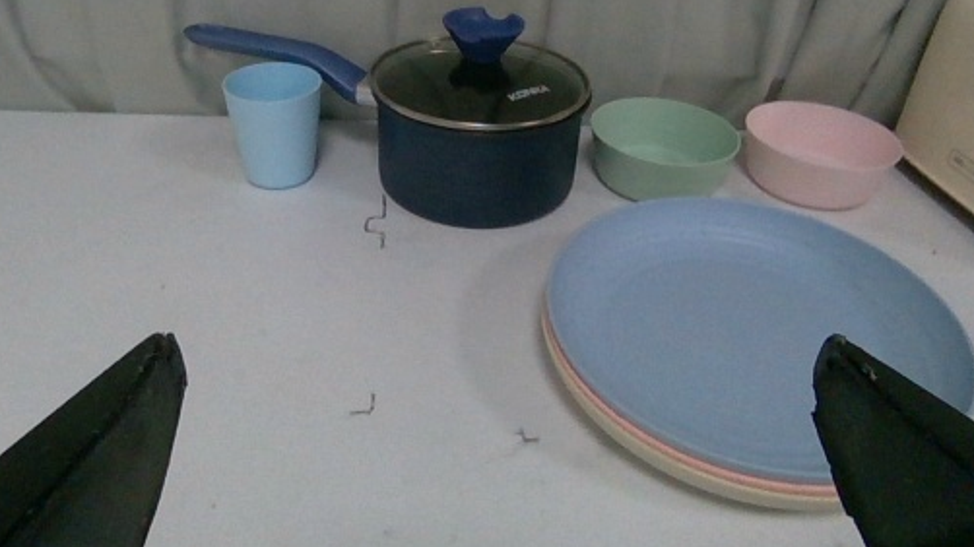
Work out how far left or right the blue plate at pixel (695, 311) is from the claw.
right by 17.0 centimeters
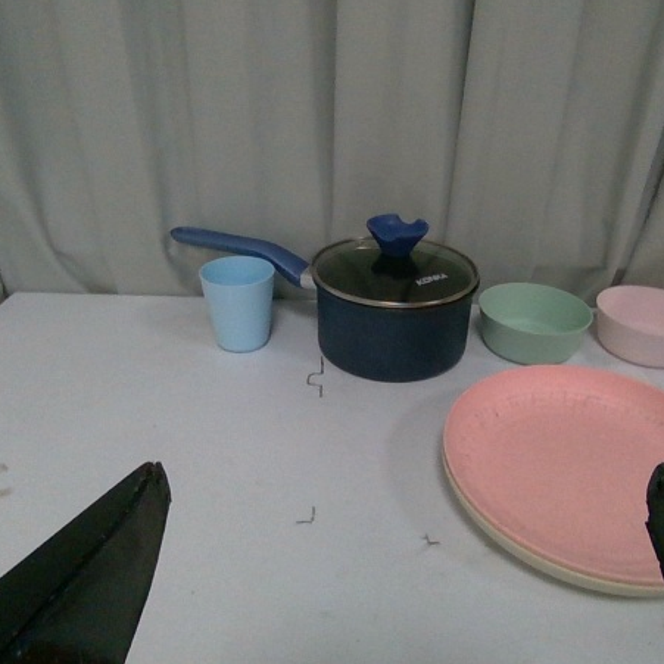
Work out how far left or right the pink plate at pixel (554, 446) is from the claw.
right by 16.8 centimeters
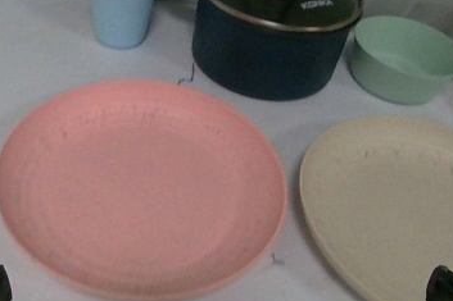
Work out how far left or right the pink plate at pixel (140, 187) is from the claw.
left by 2.5 centimeters
